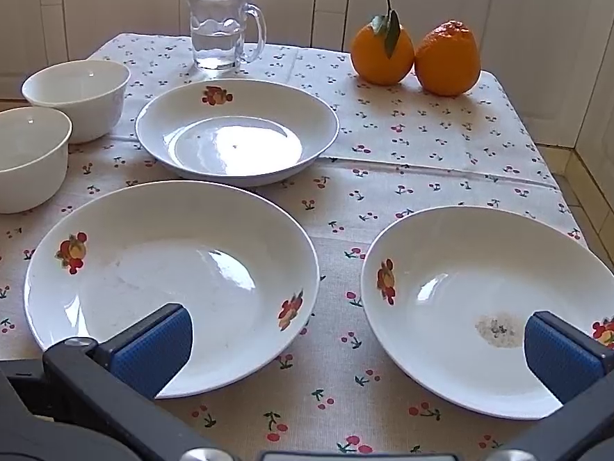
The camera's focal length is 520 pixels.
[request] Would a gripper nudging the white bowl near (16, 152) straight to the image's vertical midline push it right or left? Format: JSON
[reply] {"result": "right"}
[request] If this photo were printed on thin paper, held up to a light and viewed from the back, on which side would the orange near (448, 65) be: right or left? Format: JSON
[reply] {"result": "left"}
